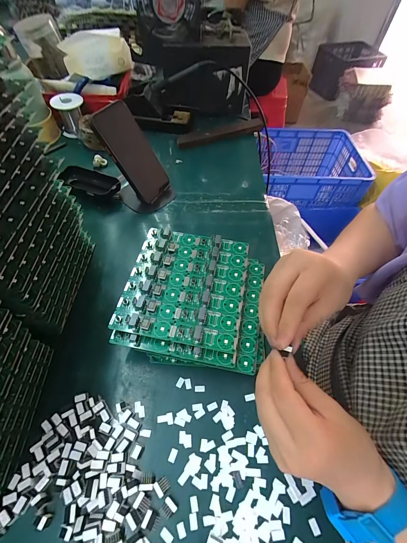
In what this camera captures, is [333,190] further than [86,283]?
Yes

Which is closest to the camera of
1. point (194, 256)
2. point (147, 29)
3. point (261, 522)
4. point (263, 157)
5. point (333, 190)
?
point (261, 522)

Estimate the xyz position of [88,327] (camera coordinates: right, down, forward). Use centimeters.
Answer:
(-14.8, 7.2, 33.6)

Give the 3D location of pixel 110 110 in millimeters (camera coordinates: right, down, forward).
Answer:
(-138, -241, 388)

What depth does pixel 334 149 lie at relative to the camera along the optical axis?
1.424 meters

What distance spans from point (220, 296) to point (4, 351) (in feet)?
0.710

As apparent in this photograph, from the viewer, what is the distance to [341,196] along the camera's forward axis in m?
1.182

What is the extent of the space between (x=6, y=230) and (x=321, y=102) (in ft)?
9.175

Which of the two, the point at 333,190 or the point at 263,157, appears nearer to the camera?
the point at 333,190

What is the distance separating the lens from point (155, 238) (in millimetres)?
349

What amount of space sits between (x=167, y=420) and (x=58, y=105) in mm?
584

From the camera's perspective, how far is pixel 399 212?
319 millimetres

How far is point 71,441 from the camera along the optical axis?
258 millimetres

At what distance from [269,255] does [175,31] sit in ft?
1.505

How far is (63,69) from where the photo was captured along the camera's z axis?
1.881ft

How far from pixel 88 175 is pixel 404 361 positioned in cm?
52.6

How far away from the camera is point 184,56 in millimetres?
534

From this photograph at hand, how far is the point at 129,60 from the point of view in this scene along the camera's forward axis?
1.726 feet

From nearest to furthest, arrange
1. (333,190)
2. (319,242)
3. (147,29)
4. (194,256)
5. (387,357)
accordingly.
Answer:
(387,357) → (194,256) → (147,29) → (319,242) → (333,190)

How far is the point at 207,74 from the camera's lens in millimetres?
529

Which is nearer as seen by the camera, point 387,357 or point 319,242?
point 387,357

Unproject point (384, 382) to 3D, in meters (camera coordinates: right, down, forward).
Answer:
(0.180, 0.110, 0.259)

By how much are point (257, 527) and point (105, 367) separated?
21.5 cm
